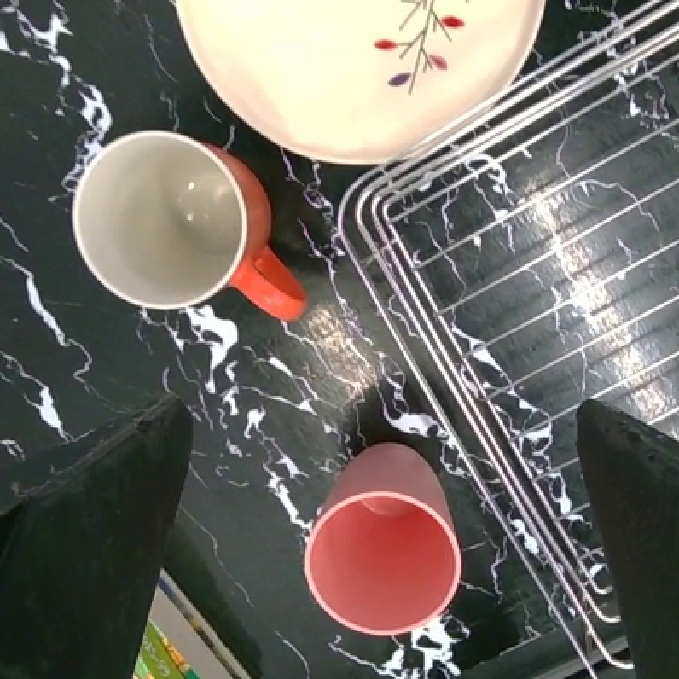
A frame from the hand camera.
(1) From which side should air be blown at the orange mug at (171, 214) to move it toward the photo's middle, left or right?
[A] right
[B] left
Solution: B
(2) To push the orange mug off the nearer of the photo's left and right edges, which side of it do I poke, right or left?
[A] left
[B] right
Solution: B
